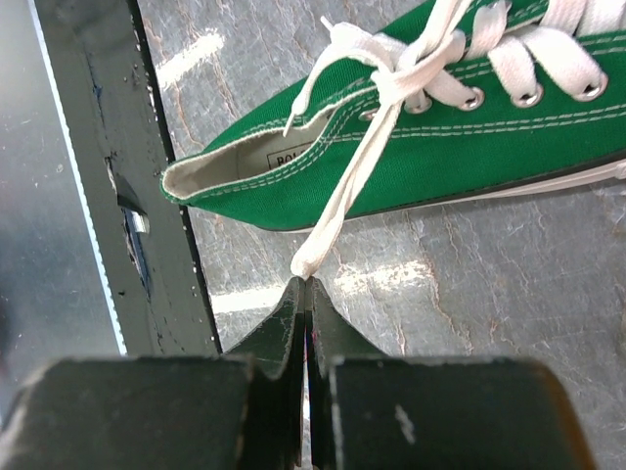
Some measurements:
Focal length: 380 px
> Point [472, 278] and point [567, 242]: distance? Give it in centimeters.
4.3 centimeters
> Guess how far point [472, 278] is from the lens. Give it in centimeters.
18.7 centimeters
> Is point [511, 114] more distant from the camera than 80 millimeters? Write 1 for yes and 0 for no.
1
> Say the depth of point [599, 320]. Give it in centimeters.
16.3 centimeters
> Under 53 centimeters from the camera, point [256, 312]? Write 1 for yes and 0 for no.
1
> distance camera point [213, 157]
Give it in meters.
0.181 meters
